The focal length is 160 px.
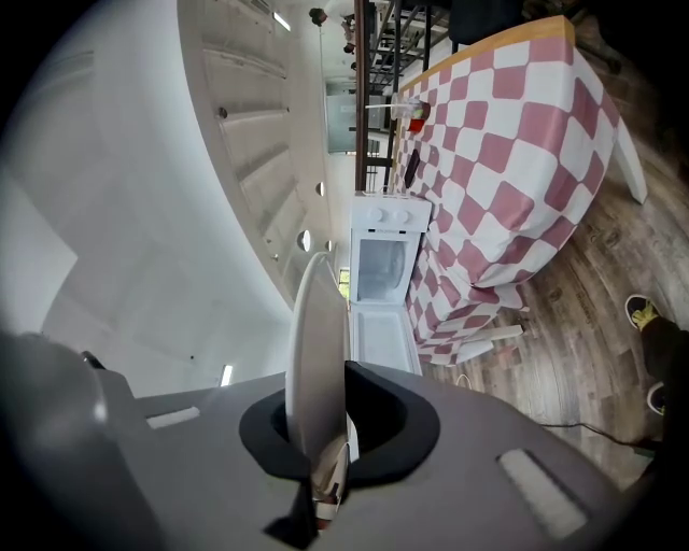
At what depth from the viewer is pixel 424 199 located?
1.606 feet

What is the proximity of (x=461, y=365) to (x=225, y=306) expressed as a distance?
364.7 cm

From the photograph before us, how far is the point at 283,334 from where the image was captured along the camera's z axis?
10.592ft

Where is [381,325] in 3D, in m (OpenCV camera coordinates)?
(0.143, 0.179, 0.616)

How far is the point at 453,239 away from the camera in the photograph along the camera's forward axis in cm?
34.4

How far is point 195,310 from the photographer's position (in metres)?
2.03

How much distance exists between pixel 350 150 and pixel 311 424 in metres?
5.56

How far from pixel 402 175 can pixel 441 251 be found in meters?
0.57

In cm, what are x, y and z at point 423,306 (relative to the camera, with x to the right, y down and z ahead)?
(26.7, 8.9, 51.8)

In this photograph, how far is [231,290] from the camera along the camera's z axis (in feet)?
7.47

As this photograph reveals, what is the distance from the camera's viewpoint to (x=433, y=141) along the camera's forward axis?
14.74 inches

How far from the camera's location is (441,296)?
399mm

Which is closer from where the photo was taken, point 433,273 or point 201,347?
point 433,273

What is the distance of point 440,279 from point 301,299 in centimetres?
41.6

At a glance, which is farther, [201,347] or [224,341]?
[224,341]

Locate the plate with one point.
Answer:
(318, 344)

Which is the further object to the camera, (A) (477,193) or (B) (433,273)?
(B) (433,273)

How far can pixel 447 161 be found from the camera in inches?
12.97
